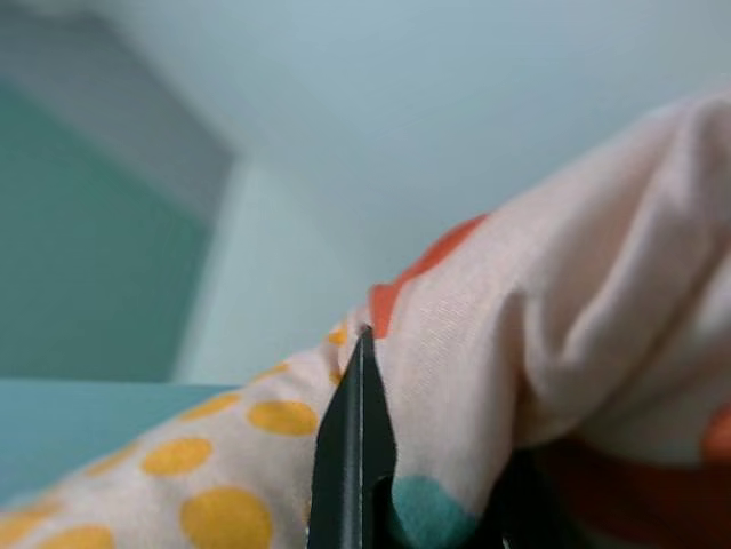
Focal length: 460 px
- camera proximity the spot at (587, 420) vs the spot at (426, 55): spot at (587, 420)
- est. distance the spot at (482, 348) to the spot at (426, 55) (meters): 0.86
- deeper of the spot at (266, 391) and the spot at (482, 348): spot at (266, 391)
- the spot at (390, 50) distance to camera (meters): 0.83
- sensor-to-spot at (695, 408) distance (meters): 0.06
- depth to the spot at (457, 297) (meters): 0.07
